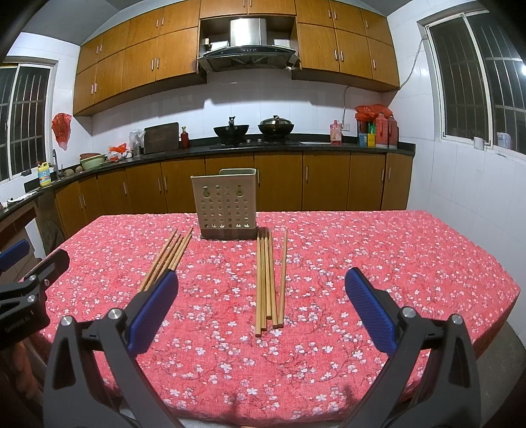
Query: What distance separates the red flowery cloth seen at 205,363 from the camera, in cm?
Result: 17.3 centimetres.
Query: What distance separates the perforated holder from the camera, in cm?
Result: 41.0 centimetres.
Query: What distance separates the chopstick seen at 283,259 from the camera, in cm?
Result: 36.0 centimetres.
